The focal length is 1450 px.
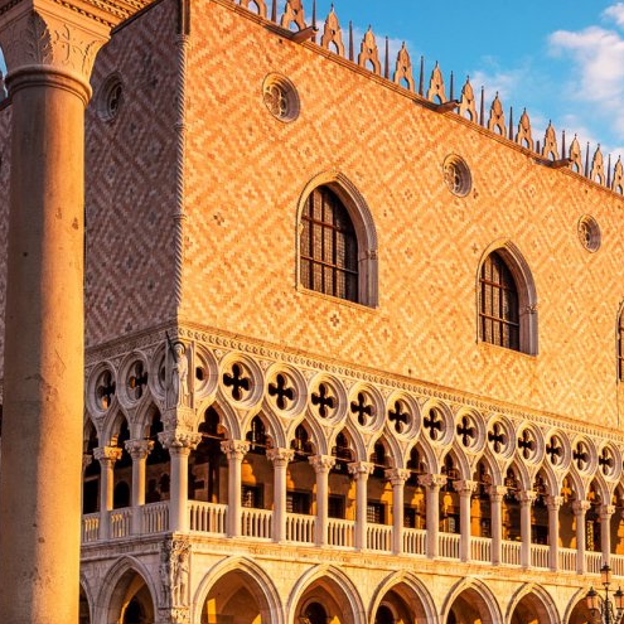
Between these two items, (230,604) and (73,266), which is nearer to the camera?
(73,266)

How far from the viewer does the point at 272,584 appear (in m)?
21.1

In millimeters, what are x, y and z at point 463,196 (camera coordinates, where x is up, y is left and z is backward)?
(2096, -2734, -26071)

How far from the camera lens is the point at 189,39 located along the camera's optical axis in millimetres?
21459

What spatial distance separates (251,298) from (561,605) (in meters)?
9.21

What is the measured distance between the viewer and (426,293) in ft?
81.5

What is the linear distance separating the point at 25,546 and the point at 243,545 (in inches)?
382

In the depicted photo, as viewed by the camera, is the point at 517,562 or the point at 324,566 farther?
the point at 517,562

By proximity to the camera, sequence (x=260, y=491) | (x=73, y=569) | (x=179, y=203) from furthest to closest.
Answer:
1. (x=260, y=491)
2. (x=179, y=203)
3. (x=73, y=569)

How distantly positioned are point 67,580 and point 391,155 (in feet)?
47.4

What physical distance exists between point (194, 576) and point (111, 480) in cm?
228

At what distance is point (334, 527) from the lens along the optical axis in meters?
22.6

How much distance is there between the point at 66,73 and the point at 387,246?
41.0ft

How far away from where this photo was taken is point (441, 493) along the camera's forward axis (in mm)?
27330

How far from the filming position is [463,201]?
26.0 m

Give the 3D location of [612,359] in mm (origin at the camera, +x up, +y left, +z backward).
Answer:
(-961, -5995, -28801)

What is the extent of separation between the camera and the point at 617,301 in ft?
96.0

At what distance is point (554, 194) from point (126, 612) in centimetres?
1128

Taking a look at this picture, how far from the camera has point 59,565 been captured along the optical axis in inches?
447

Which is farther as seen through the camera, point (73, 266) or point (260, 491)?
point (260, 491)

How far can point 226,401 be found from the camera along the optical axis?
68.8 feet

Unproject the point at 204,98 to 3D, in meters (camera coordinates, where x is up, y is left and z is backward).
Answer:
(3.17, 1.59, -21.53)

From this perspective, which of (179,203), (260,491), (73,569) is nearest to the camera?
(73,569)
